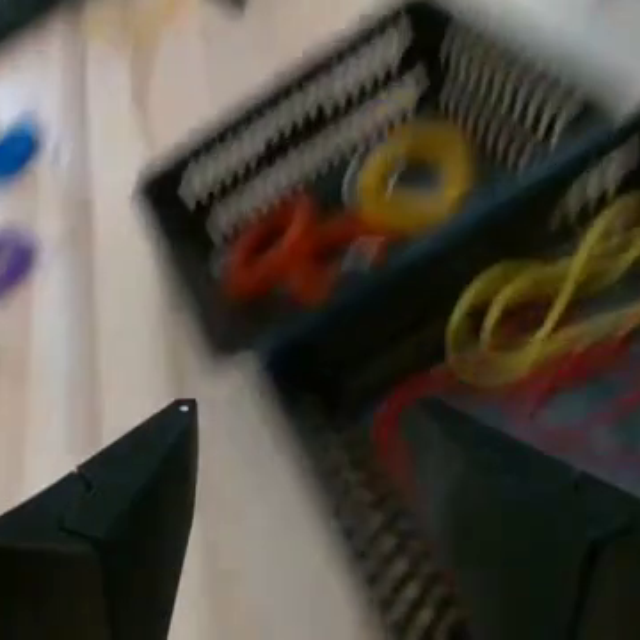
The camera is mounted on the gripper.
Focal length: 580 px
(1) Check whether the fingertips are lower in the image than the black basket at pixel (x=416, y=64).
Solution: yes
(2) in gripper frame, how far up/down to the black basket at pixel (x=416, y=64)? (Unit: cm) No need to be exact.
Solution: 7 cm up
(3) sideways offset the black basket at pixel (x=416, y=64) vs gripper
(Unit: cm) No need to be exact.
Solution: 6 cm right
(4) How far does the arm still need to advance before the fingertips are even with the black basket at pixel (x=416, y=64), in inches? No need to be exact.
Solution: 7 in
